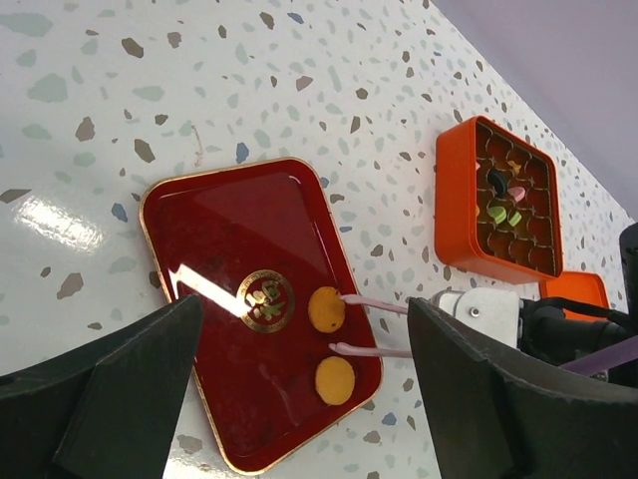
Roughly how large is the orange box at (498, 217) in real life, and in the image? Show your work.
Physical size ≈ 19.7 cm
Edges: (498, 126), (498, 278)
Size in pixels = 278 − 126 = 152 px
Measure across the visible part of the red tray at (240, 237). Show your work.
Physical size ≈ 24.0 cm
Edges: (219, 170), (312, 437)
Size in pixels = √((312 − 219)² + (437 − 170)²) = 283 px
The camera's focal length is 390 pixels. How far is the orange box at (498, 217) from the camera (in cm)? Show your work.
Distance from the camera = focal length × physical size / size in pixels = 390 × 19.7 / 152 = 50.5 cm
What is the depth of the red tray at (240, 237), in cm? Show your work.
Distance from the camera = focal length × physical size / size in pixels = 390 × 24.0 / 283 = 33.1 cm
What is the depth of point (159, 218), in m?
0.31
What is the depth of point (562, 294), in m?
0.61
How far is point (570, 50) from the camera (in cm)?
59.9
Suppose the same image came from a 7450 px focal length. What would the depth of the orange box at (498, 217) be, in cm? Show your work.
Distance from the camera = focal length × physical size / size in pixels = 7450 × 19.7 / 152 = 965.6 cm
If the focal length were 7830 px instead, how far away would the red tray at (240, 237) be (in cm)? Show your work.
Distance from the camera = focal length × physical size / size in pixels = 7830 × 24.0 / 283 = 664.0 cm
